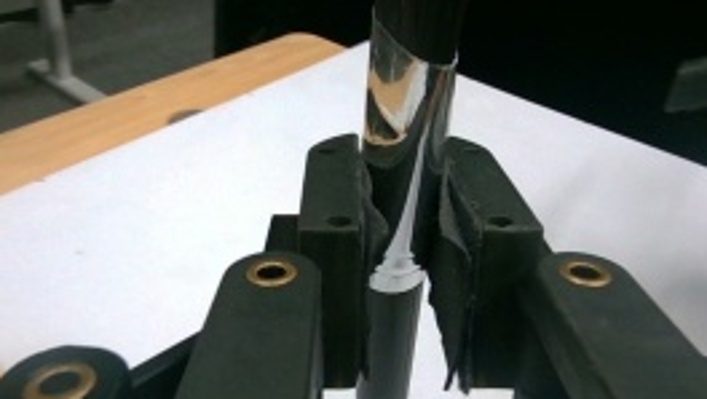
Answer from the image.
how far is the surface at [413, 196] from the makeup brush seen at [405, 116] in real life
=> Approximately 0.013m.
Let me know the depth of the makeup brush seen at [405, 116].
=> The camera is 0.090m from the makeup brush seen at [405, 116].
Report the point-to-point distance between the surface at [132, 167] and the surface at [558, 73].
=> Looks like 0.733m.
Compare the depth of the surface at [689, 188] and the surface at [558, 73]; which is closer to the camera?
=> Looks like the surface at [689, 188].
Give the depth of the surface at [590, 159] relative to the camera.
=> That's 0.510m.
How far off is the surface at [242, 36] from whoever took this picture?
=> The depth is 1.491m.
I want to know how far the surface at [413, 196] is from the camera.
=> About 0.095m from the camera.
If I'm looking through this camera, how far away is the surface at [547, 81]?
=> It's about 0.944m away.
